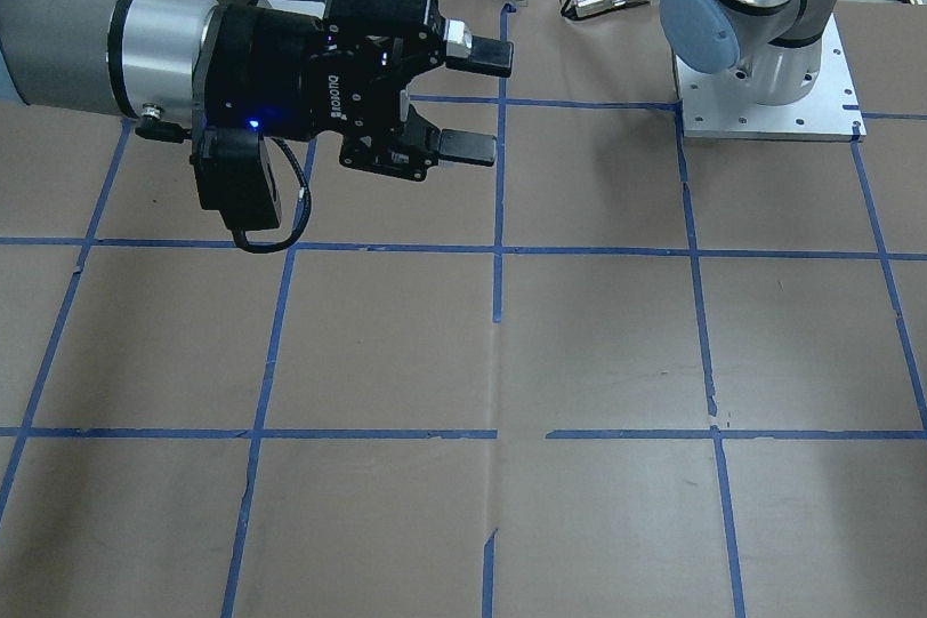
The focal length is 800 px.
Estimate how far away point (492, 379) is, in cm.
88.2
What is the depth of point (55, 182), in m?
0.99
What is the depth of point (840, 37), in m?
1.18
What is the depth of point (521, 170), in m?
1.03
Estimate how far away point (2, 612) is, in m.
0.74
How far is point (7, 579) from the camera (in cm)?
75.7
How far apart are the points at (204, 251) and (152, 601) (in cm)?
39.9
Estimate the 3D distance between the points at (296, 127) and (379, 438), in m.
0.44
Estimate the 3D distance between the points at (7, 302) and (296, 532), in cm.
44.6
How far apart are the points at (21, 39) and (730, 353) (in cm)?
71.1
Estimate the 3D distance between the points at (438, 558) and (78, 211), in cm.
62.0
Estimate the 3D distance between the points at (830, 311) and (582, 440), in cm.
34.4
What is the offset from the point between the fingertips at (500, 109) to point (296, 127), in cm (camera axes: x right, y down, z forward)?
-12.0, 1.9, -3.2
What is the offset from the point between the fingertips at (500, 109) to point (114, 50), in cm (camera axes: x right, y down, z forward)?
-21.0, -1.5, -6.5
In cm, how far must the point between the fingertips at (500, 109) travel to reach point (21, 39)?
26.8
